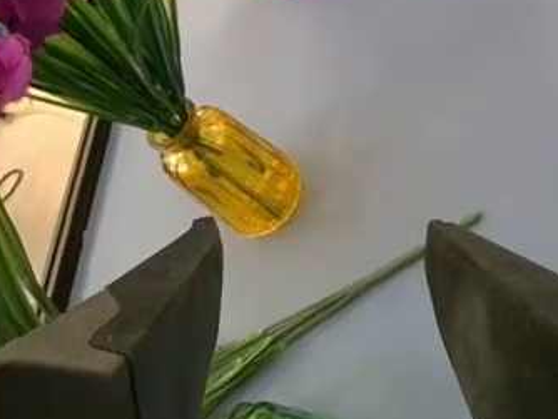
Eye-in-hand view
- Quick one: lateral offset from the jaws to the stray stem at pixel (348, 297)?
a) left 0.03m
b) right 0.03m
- b
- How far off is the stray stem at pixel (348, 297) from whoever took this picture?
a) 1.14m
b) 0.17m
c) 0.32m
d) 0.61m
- c
